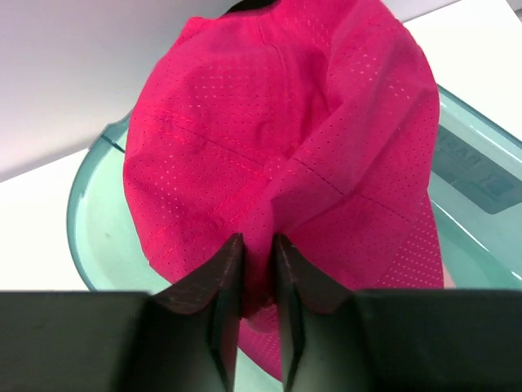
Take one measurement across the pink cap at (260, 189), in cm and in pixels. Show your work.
Physical span ~ 15.7 cm
Edge pixels: (126, 193), (427, 186)
Apparent span = sqrt((427 - 126)**2 + (193 - 186)**2) = 301 px
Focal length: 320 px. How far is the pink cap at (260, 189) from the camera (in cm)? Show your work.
Distance = focal length * physical span / apparent span = 320 * 15.7 / 301 = 16.7 cm
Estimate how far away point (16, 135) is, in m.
0.270
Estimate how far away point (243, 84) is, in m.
0.161
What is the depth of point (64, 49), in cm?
20.9
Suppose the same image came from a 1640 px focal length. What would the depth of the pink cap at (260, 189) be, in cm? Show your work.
Distance = focal length * physical span / apparent span = 1640 * 15.7 / 301 = 85.5 cm
